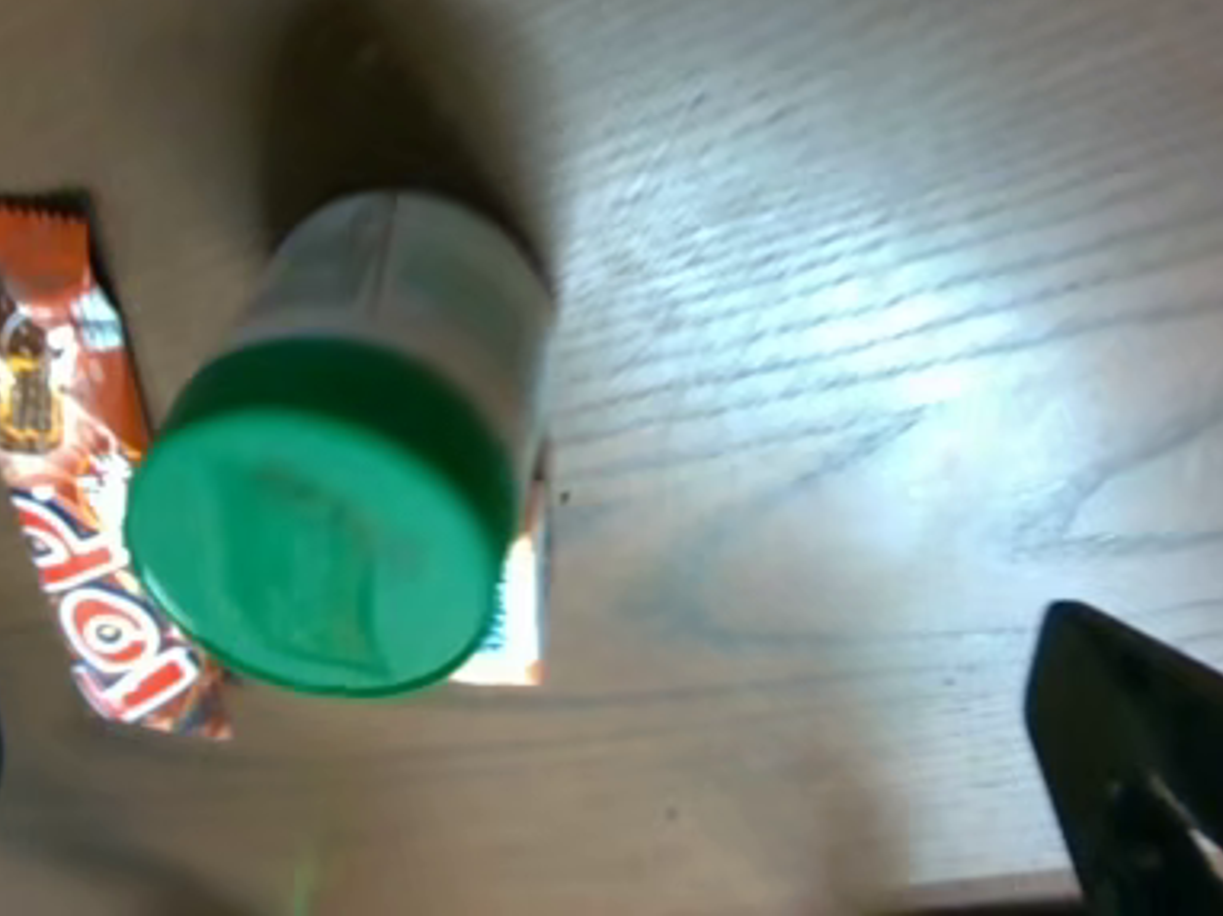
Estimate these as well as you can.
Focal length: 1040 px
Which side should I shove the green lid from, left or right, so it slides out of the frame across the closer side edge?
right

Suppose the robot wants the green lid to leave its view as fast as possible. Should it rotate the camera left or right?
right

